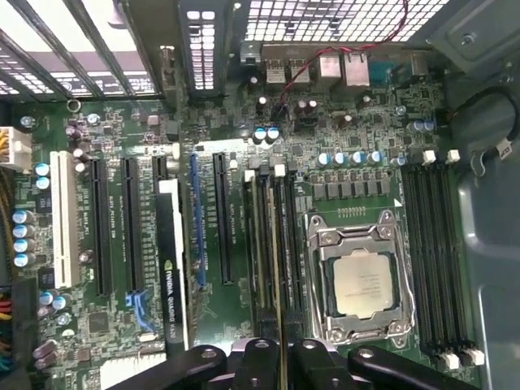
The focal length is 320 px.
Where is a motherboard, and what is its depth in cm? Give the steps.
Pixel: (242, 215)
Edges: (16, 242), (458, 233)
Span in the image = sqrt((458 - 16)^2 + (242 - 233)^2) = 442 px
Real span: about 31.0 cm
Depth = focal length * real span / span in the image = 320 * 31.0 / 442 = 22.4 cm
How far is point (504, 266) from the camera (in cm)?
22.1
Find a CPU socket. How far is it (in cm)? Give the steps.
Pixel: (360, 296)
Edges: (307, 283), (408, 278)
Span in the image = sqrt((408 - 307)^2 + (283 - 278)^2) = 101 px
Real span: about 7.7 cm
Depth = focal length * real span / span in the image = 320 * 7.7 / 101 = 24.4 cm
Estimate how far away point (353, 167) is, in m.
0.243
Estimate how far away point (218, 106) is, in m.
0.233
